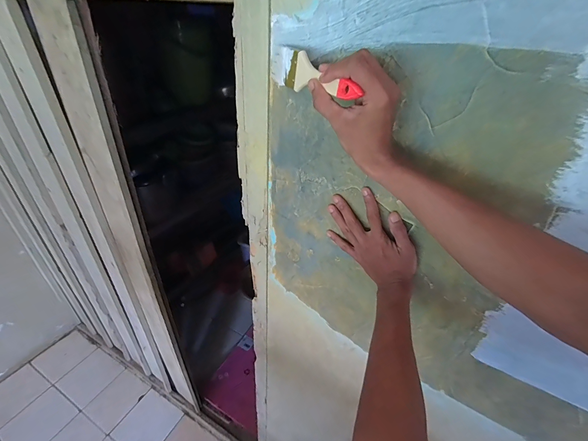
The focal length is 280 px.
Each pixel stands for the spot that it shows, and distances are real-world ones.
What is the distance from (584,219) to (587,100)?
0.444 feet

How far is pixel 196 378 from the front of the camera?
185.7 cm

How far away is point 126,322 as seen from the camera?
1.50 meters

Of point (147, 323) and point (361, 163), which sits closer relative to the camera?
point (361, 163)

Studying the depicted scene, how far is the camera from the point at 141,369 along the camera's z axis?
1766 mm

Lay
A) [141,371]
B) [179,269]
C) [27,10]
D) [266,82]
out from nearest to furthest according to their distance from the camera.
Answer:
[266,82]
[27,10]
[141,371]
[179,269]

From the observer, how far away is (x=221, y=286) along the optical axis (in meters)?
2.36

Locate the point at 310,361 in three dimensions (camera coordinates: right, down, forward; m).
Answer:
(0.046, 0.387, 0.762)

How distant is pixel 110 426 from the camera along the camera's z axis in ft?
5.16

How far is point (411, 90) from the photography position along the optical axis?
13.48 inches

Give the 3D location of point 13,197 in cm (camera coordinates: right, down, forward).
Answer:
(-136.8, -11.1, 135.2)

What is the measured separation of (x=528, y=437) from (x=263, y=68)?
0.80m

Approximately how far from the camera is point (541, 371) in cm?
44.3

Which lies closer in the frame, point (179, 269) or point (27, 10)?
point (27, 10)

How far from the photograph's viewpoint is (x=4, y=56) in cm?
76.8

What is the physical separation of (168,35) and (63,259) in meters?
1.36

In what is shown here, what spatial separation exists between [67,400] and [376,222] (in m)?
2.17

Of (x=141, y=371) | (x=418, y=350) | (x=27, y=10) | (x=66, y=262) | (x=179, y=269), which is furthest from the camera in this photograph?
(x=179, y=269)

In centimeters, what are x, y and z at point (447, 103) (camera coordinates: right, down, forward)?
(18.4, -14.0, 33.1)

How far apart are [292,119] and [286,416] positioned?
105.3cm

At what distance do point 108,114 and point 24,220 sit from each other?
1.23 meters

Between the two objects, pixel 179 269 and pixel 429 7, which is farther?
pixel 179 269

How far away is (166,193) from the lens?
5.772 feet
